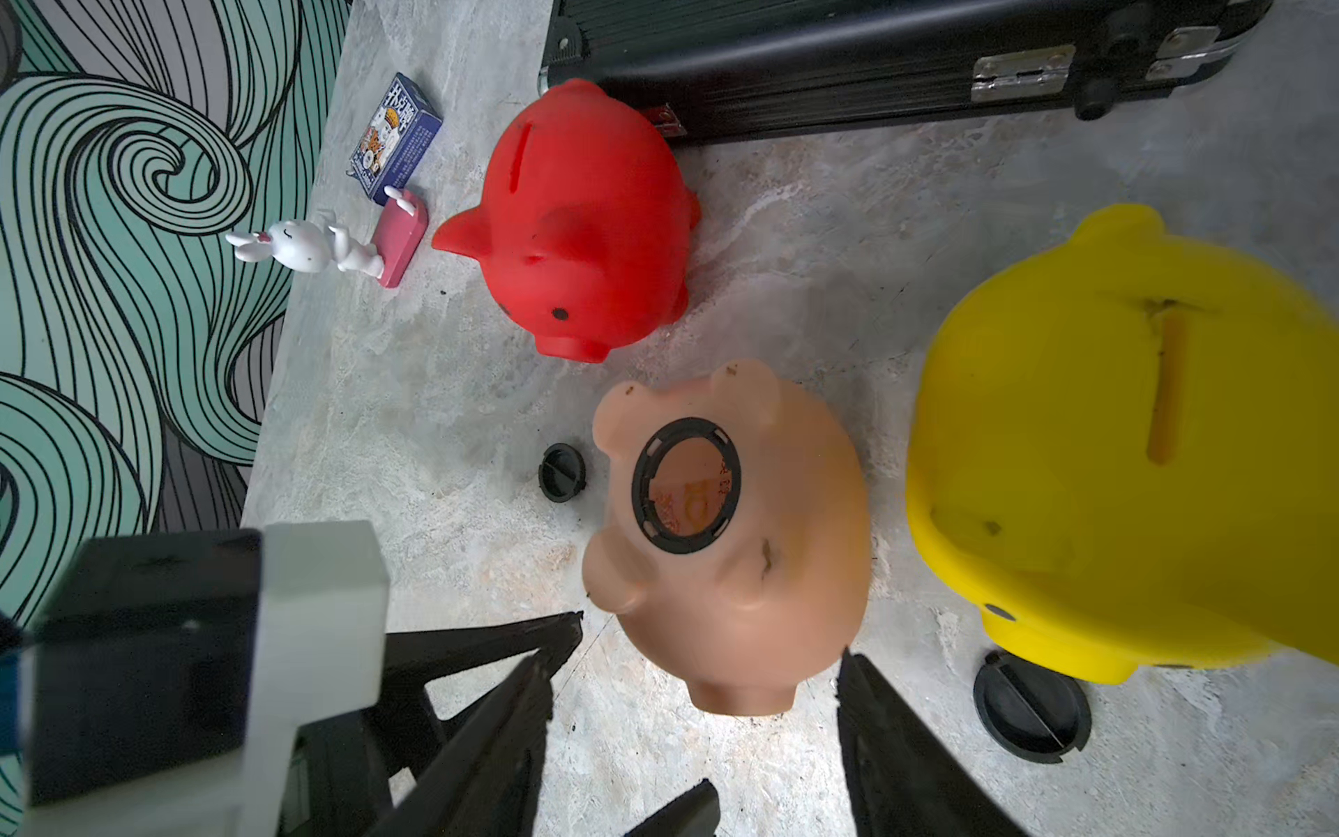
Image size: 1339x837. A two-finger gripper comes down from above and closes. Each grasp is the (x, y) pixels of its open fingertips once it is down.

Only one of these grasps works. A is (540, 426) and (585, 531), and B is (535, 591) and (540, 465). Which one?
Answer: A

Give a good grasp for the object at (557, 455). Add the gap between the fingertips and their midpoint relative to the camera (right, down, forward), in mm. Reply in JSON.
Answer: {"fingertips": [[565, 520], [568, 427]], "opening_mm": 56, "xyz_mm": [-73, 36, 301]}

